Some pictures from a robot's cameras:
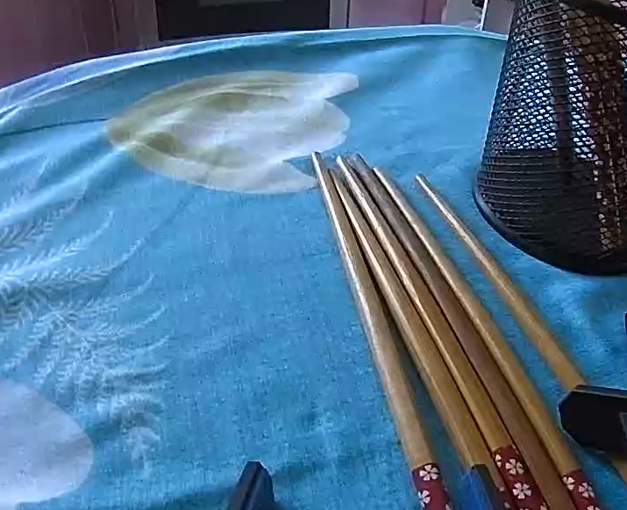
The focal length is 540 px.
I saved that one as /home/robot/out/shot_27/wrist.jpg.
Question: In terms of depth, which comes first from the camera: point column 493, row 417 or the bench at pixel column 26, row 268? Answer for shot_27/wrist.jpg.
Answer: point column 493, row 417

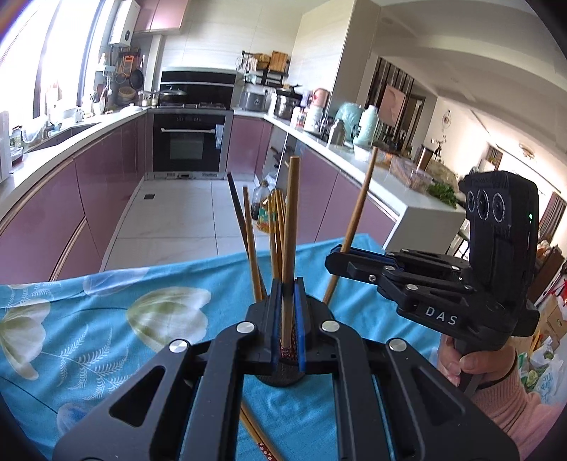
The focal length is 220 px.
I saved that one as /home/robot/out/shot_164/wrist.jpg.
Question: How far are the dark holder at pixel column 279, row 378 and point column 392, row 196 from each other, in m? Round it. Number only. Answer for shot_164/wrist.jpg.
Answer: 0.67

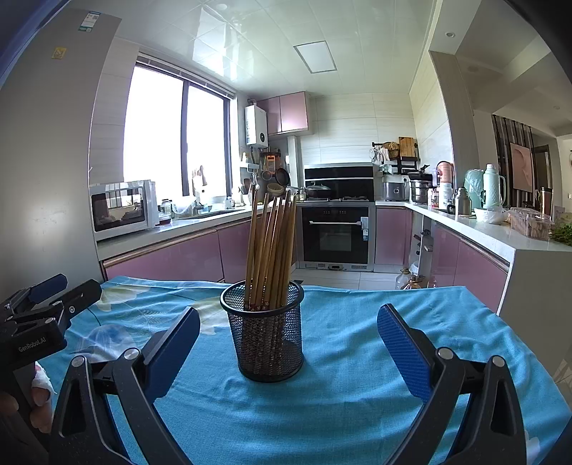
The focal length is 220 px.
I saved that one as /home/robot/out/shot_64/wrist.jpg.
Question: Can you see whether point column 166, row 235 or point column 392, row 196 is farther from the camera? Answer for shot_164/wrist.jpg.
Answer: point column 166, row 235

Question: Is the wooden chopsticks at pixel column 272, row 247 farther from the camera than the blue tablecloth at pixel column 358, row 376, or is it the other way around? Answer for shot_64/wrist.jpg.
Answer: wooden chopsticks

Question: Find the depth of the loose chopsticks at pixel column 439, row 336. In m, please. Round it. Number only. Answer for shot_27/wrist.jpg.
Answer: 0.15

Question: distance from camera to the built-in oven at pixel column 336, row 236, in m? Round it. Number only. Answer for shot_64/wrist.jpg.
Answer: 2.43

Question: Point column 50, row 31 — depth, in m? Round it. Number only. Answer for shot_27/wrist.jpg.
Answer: 1.29

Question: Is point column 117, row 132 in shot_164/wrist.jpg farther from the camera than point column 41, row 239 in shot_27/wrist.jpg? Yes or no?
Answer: yes

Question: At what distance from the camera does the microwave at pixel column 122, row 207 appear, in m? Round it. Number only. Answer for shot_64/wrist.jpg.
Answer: 0.81

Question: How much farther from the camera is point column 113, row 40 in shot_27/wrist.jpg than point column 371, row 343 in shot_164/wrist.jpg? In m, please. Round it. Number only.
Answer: 1.84

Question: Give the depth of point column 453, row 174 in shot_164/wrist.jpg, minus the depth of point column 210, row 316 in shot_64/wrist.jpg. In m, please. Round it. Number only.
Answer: 1.47

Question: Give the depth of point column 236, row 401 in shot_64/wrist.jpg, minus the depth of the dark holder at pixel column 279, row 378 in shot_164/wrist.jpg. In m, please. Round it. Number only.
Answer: -0.03

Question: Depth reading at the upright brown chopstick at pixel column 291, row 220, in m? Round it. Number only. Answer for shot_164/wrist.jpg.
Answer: 0.12

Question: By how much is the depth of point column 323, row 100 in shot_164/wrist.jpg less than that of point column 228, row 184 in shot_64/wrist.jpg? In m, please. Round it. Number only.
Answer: 0.98

